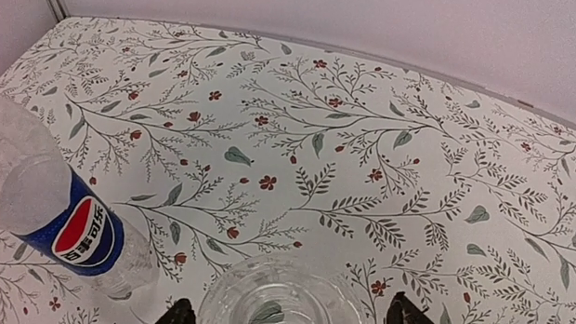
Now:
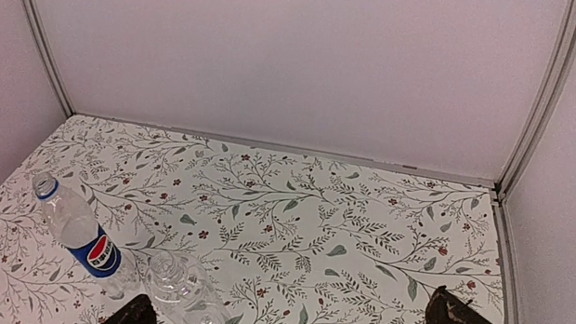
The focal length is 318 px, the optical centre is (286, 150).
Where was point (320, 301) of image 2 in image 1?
[466, 297]
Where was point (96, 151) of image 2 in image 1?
[91, 57]
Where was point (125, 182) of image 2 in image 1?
[132, 96]
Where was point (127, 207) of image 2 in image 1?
[135, 134]
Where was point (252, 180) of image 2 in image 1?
[336, 96]
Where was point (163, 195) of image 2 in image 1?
[194, 116]
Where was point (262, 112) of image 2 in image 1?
[348, 1]
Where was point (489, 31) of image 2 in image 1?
out of view
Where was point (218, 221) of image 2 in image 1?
[292, 159]
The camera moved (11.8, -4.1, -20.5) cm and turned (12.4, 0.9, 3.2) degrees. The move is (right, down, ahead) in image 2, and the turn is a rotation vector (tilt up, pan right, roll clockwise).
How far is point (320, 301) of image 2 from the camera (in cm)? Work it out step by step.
Same point in image 1: (466, 297)
Lens distortion: too large to triangulate
Depth ~ 40.6 cm
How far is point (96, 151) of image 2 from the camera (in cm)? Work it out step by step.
Same point in image 1: (91, 57)
Lens distortion: too large to triangulate
Depth ~ 67.4 cm
